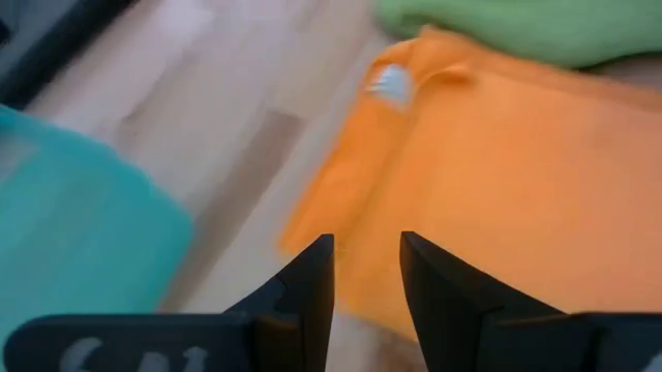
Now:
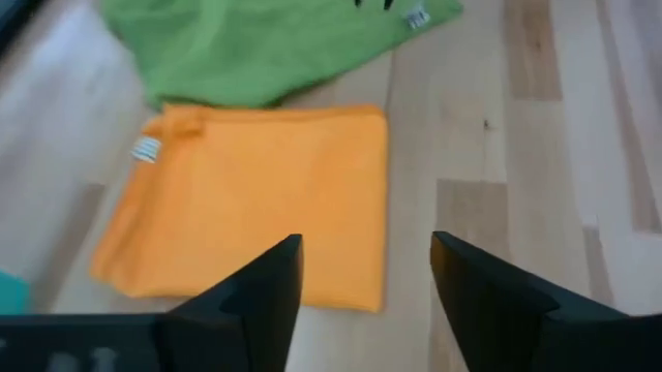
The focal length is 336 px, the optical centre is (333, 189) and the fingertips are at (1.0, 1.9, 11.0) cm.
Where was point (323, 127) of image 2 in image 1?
out of view
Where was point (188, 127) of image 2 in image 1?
[456, 69]
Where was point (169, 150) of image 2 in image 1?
[418, 92]
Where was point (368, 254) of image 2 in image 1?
out of view
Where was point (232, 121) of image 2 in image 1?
[523, 78]
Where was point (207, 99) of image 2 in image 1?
[482, 36]
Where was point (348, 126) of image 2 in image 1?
out of view
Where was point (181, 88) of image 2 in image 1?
[447, 10]
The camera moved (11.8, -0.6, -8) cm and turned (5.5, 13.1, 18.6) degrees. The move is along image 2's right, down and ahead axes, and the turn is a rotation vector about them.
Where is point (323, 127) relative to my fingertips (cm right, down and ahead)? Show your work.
Match in image 1: out of view, so can't triangulate
Depth ≈ 25.9 cm
Right of the camera = (x − centre x) × depth ÷ focal length = (323 − 333) × 25.9 ÷ 336 = -0.8 cm
Down from the camera = (y − centre y) × depth ÷ focal length = (127 − 189) × 25.9 ÷ 336 = -4.8 cm
From the fingertips = (right, down, depth) − fingertips = (-0.8, -4.8, 25.9) − (1.0, 1.9, 11.0) = (-1.8, -6.7, 14.9) cm
Is that point where the fingertips would close? no
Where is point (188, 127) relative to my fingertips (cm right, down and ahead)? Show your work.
Match in image 1: (456, 69)
Lens distortion: small
Corrected for the turn = (456, 69) rotated by (-5.5, -13.1, -18.6) degrees = (337, 90)
Shift in x = 337 − 188 = 149 px
Pixels from centre = 337 − 333 = 4 px
Depth = (focal length × move right − pixels from centre × move ahead) ÷ shift = (336 × 11.8 − 4 × (-8)) ÷ 149 = (3964.8 − (-32)) ÷ 149 = 3996.8 ÷ 149 = 26.8 cm
Right of the camera = (x − centre x) × depth ÷ focal length = (188 − 333) × 26.8 ÷ 336 = -11.6 cm
Down from the camera = (y − centre y) × depth ÷ focal length = (127 − 189) × 26.8 ÷ 336 = -4.9 cm
From the fingertips = (right, down, depth) − fingertips = (-11.6, -4.9, 26.8) − (1.0, 1.9, 11.0) = (-12.6, -6.8, 15.8) cm
Is that point where the fingertips would close? no
